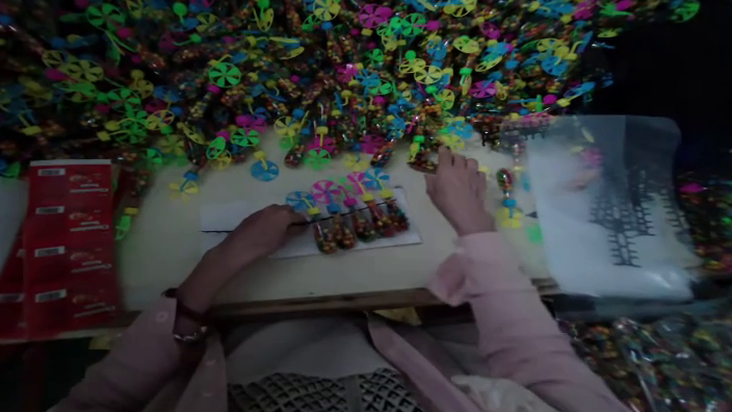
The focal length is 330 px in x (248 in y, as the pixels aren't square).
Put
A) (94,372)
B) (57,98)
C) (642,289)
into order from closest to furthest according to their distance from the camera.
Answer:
(94,372) < (57,98) < (642,289)

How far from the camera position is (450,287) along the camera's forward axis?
498 mm

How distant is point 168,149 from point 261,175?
0.498 feet

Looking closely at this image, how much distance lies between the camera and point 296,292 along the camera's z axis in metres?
0.45

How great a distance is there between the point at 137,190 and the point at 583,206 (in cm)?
71.3

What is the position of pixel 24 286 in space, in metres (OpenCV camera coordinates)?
(-0.383, 0.121, 0.335)

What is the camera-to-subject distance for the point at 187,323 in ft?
1.06

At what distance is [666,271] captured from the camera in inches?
25.12

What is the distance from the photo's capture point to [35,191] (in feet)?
1.13

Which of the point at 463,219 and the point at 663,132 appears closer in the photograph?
the point at 463,219

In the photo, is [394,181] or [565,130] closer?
[394,181]

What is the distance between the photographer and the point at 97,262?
377mm

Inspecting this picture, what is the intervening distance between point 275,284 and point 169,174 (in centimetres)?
25.3

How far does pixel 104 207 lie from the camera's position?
0.39 meters

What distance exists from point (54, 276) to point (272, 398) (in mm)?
313

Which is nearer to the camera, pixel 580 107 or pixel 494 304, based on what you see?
pixel 494 304

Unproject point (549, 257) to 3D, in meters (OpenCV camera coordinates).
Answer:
(0.279, 0.100, 0.584)

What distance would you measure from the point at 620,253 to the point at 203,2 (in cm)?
81.8

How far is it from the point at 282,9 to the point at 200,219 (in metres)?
0.44

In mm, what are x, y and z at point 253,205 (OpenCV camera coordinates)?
(-157, 0, 444)

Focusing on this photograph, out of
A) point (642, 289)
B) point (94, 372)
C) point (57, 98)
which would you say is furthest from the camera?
point (642, 289)

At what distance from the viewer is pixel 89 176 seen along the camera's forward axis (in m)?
0.37

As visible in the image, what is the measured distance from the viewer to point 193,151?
44.3cm
